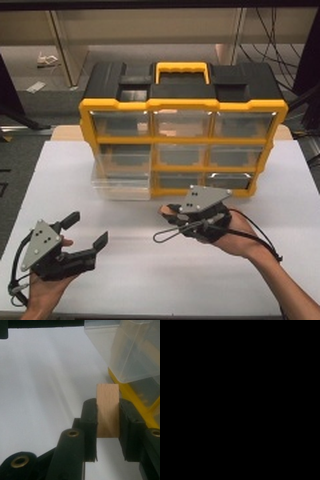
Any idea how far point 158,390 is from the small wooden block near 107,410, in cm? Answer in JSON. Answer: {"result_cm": 17.7}
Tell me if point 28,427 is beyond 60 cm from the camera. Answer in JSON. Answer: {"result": false}
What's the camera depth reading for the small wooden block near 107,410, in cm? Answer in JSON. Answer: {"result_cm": 8.9}
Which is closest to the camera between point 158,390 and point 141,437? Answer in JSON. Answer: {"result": "point 141,437"}
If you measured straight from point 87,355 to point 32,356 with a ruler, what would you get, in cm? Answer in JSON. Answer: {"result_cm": 13.4}
